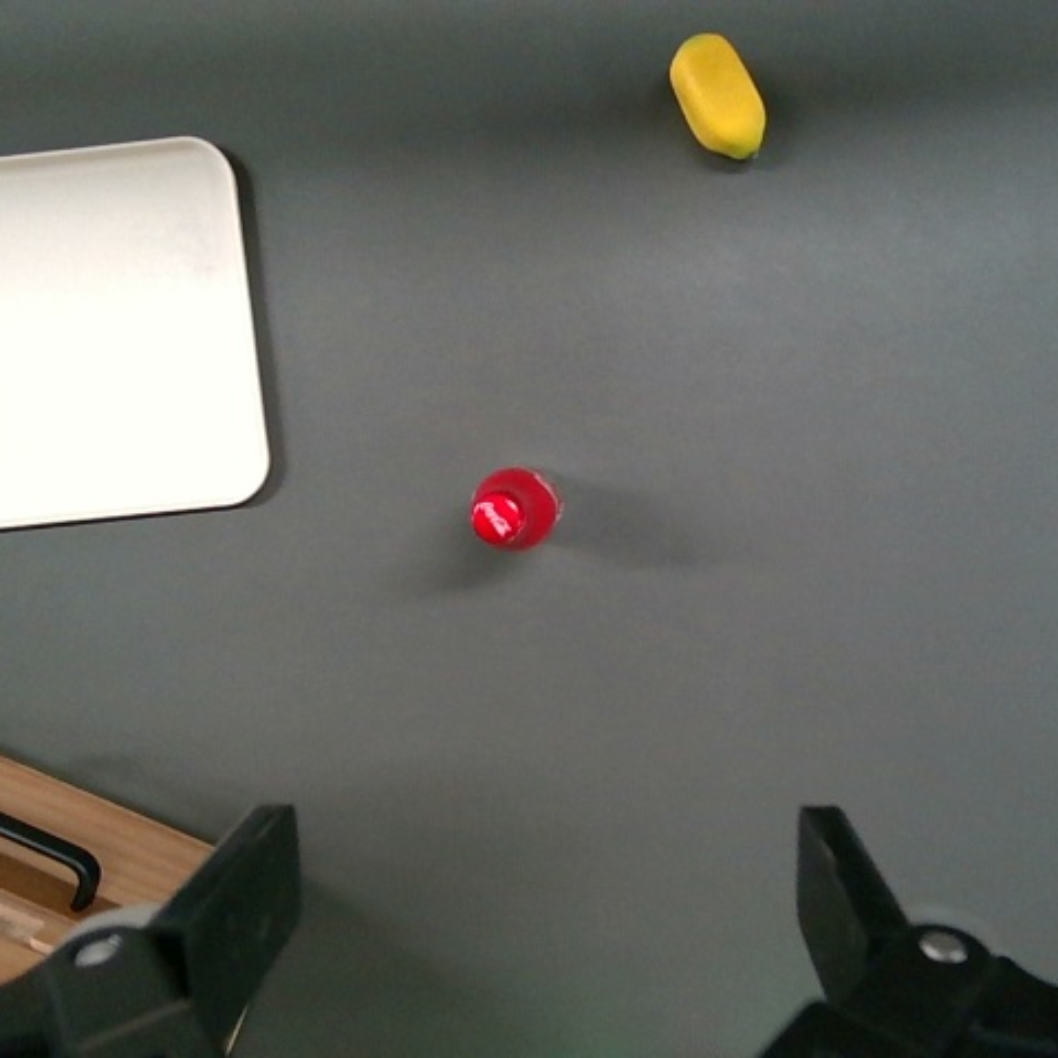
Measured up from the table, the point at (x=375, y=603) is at 0.0 centimetres.
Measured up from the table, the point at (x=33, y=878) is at 10.8 centimetres.
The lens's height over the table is 63.7 centimetres.
